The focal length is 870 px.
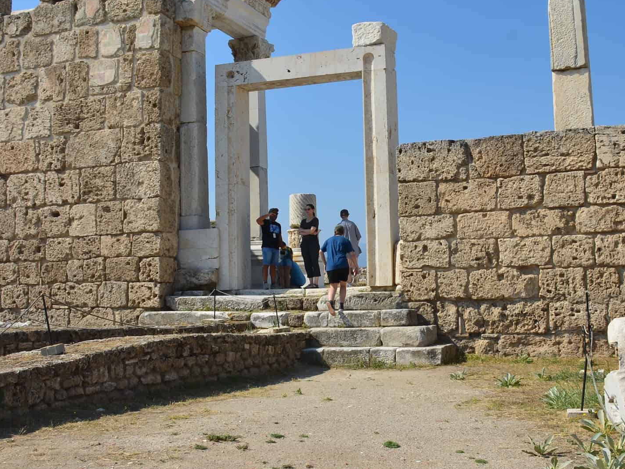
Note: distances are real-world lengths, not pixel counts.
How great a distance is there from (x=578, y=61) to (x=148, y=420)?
21.1 ft

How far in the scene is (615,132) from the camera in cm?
938

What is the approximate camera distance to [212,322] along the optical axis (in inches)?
401

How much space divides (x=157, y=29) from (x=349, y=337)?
4874 mm

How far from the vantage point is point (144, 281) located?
11435mm

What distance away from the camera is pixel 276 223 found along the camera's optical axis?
40.3ft

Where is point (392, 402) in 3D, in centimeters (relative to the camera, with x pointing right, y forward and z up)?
(66, 720, -138)

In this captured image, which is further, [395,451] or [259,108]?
[259,108]

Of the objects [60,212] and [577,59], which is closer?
[577,59]

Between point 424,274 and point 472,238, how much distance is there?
703 mm

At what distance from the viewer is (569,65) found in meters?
9.93

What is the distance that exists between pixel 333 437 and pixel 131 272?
248 inches

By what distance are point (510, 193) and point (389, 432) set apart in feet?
14.9

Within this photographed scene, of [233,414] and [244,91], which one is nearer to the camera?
[233,414]

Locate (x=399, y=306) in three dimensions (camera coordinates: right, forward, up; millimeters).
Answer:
(1023, 10192, -841)

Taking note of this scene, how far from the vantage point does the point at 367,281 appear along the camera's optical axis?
1067 cm

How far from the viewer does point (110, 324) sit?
11314mm

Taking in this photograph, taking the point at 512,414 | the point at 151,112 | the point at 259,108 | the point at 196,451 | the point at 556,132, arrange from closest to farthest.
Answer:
the point at 196,451, the point at 512,414, the point at 556,132, the point at 151,112, the point at 259,108

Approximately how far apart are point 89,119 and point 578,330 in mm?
6907

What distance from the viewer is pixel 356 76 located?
11021 millimetres

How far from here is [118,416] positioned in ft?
21.6

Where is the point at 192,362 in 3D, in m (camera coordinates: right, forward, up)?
(-1.10, 8.08, -1.17)

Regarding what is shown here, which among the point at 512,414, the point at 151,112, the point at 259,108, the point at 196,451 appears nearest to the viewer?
the point at 196,451
